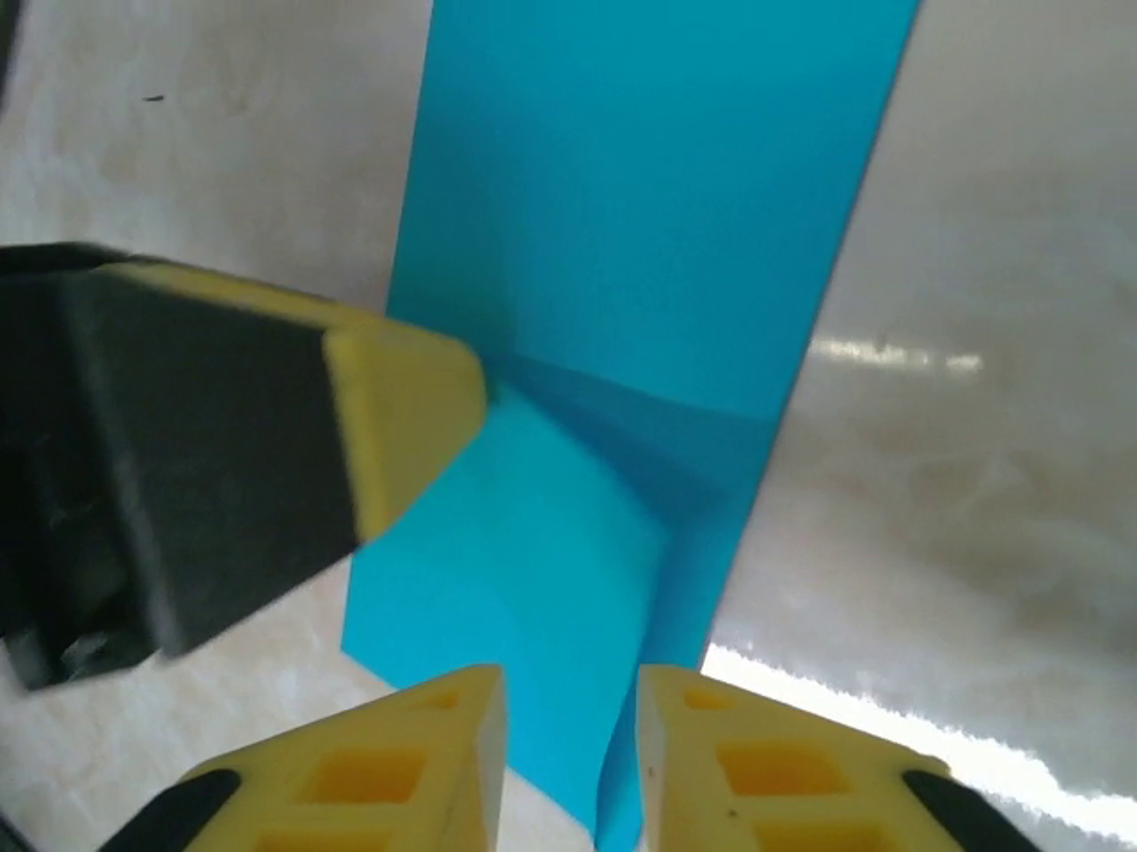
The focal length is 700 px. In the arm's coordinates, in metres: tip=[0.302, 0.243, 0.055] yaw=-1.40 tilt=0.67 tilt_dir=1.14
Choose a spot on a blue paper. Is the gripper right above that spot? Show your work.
Blue paper: pixel (633, 181)
Where the gripper would land: (705, 599)
Error right in the image ≈ -0.014 m
Error up in the image ≈ 0.078 m
Image right, in the arm's axes = (cos(yaw), sin(yaw)) = (cos(-1.40), sin(-1.40)) = (0.170, -0.985)
Image up, in the arm's axes = (-sin(yaw), cos(yaw)) = (0.985, 0.170)
Move = error right * image right + error up * image up = -0.014 * (0.170, -0.985) + 0.078 * (0.985, 0.170) = (0.074, 0.027) m
Target = tip + move = (0.302, 0.243) + (0.074, 0.027) = (0.376, 0.270) m
Length of the move = sqrt(0.074^2 + 0.027^2) = 0.079 m
Lined up (within 0.02 m)? 0.079 >= 0.02, so no
